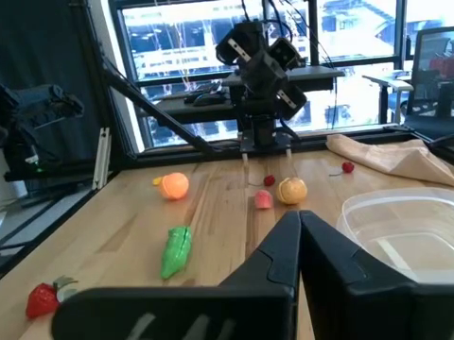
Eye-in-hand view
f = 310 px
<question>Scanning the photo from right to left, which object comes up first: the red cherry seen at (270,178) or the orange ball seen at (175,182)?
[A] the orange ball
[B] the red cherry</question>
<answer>[B]</answer>
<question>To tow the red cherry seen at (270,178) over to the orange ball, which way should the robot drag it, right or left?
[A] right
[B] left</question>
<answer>[B]</answer>
